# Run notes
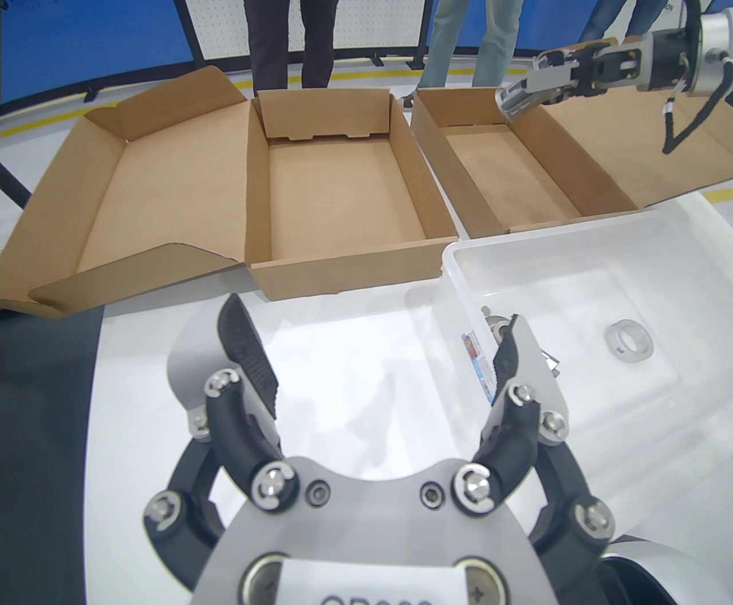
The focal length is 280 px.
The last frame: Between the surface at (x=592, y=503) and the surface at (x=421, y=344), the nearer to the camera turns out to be the surface at (x=592, y=503).
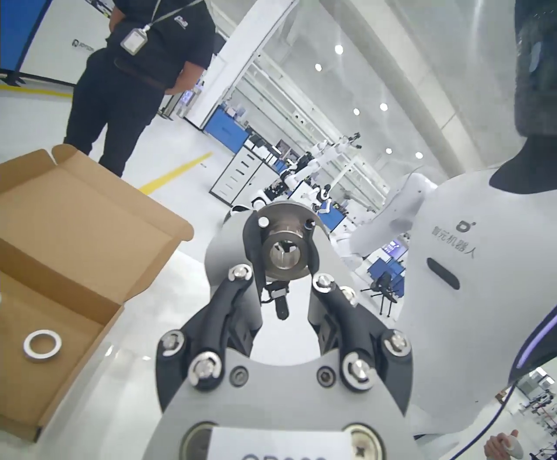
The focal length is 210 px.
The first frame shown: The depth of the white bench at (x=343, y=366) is 285 mm.
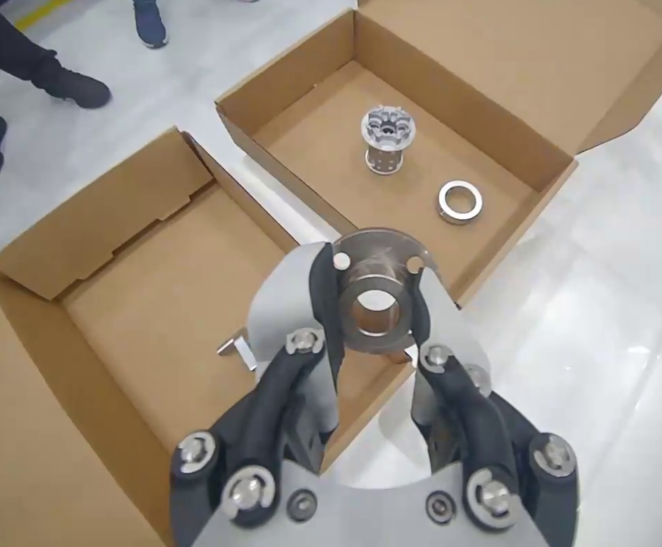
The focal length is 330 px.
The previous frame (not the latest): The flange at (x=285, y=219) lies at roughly 136 mm from the camera.
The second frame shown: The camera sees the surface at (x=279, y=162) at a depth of 4016 mm.
